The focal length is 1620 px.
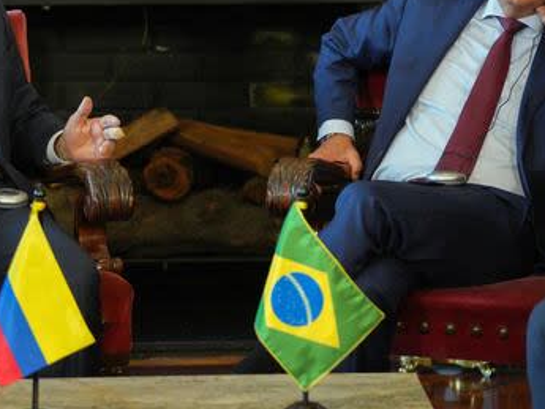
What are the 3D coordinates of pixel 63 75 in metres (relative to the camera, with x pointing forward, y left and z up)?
(5.02, 0.65, 0.40)

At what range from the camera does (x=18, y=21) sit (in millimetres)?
3566

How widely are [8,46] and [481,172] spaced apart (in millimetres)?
1013

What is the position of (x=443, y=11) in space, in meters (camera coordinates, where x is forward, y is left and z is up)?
(3.46, -0.36, 0.41)

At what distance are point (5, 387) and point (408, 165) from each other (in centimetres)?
117

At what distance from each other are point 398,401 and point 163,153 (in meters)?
2.71

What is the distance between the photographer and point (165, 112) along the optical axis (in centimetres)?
498

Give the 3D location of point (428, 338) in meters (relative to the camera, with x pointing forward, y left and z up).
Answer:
(3.05, -0.29, -0.25)

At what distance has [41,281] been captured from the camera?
7.55 feet

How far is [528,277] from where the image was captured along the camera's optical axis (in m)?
3.20

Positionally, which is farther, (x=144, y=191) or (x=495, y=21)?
(x=144, y=191)

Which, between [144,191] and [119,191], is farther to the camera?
[144,191]

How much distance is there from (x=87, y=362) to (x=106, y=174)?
16.1 inches

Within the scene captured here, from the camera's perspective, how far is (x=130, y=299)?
3070 millimetres

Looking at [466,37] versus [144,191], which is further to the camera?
[144,191]

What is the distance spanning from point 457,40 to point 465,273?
1.94ft

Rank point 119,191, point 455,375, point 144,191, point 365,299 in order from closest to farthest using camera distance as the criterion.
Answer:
point 365,299, point 119,191, point 455,375, point 144,191

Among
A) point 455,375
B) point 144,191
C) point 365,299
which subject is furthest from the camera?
point 144,191

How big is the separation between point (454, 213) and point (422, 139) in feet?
0.92

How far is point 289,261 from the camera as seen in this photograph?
7.78 ft

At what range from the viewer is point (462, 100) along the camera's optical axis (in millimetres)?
3389

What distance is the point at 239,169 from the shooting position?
514cm

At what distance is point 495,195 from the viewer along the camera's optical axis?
325 cm
